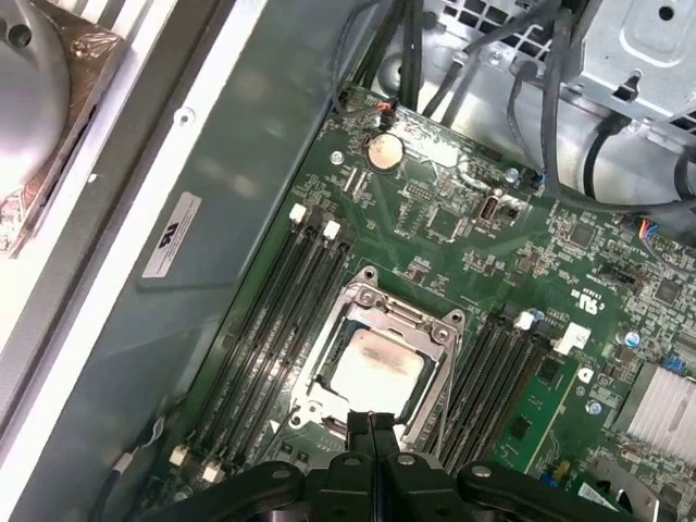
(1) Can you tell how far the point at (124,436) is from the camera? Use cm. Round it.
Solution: around 19 cm
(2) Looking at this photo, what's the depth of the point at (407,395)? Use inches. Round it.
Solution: around 9 in
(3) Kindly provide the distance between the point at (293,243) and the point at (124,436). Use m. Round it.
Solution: around 0.13 m
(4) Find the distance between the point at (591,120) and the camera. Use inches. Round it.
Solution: around 10 in
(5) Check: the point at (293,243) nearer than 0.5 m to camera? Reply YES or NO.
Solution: YES
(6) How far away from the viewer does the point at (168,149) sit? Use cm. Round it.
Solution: around 10 cm
